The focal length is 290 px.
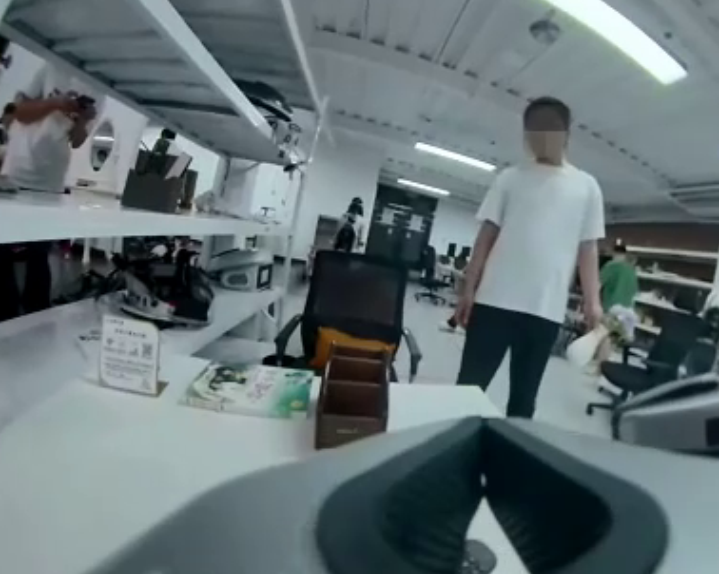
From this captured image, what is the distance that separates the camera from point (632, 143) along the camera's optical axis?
204.3 cm

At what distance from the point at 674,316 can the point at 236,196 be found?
351.4cm

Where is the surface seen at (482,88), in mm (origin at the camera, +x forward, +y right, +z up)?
(2265, 1047, 1970)

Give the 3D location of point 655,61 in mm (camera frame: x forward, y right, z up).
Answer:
(775, 1559, 1378)

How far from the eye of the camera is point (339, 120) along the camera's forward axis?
440.2cm

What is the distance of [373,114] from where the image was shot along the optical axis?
4.08 m

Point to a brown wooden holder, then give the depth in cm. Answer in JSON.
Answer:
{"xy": [352, 400], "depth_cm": 45.2}

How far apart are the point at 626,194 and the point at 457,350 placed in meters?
3.94

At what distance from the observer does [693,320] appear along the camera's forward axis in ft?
3.75

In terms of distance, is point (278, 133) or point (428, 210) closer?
point (278, 133)

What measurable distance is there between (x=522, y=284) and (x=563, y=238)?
0.26 m

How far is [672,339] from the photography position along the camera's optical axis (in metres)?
1.27

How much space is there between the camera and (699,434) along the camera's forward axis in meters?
0.08

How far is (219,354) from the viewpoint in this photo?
1.95m

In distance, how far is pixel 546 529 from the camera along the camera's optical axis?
55 mm

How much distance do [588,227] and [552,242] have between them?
0.19m

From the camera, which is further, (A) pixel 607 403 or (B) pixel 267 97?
(A) pixel 607 403

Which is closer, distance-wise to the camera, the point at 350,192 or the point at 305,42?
the point at 305,42
